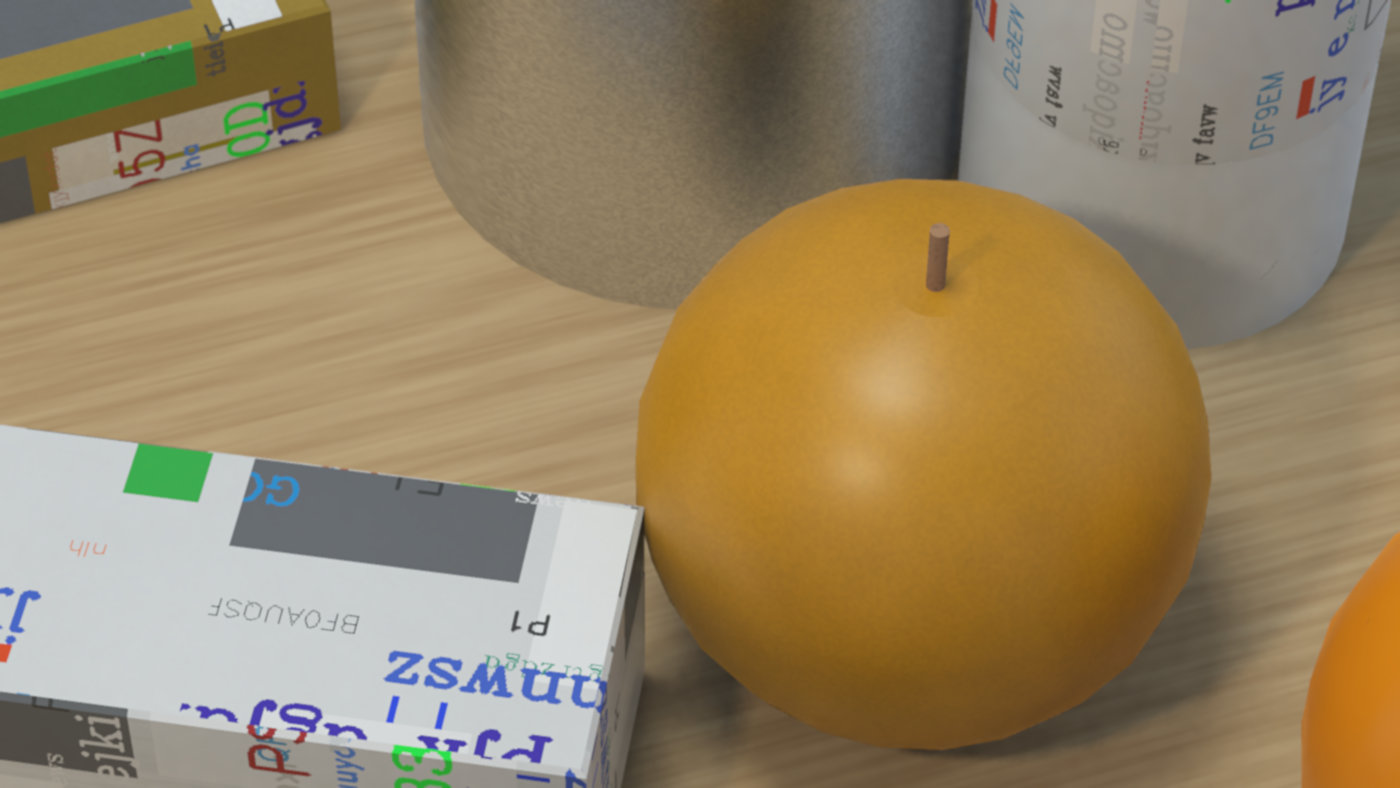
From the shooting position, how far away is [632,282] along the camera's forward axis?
1.947 ft

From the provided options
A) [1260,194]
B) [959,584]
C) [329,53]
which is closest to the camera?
[959,584]

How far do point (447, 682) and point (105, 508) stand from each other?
0.054 meters

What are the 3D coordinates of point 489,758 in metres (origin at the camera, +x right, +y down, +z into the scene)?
(-0.026, 0.046, 0.497)

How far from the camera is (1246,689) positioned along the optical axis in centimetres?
55.1

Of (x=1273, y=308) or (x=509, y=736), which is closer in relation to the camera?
(x=509, y=736)

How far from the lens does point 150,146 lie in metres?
0.606

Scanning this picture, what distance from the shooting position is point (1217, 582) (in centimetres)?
56.4

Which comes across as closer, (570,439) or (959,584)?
(959,584)

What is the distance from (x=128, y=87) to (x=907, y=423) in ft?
0.520

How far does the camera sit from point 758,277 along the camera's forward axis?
513mm

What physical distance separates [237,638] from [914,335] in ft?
0.313

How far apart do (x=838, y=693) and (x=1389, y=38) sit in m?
0.184

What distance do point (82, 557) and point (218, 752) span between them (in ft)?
0.110

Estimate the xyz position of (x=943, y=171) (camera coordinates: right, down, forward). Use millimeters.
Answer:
(38, -34, 609)

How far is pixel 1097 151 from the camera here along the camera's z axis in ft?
1.851

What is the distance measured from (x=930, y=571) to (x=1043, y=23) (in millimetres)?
96

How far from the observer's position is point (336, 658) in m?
0.507

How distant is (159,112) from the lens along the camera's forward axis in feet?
1.974

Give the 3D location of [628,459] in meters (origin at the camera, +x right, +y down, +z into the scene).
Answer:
(-0.010, 0.010, 0.577)

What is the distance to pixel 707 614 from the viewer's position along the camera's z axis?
20.30 inches

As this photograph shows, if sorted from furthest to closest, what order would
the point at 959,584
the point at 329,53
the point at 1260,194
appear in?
the point at 329,53 > the point at 1260,194 > the point at 959,584
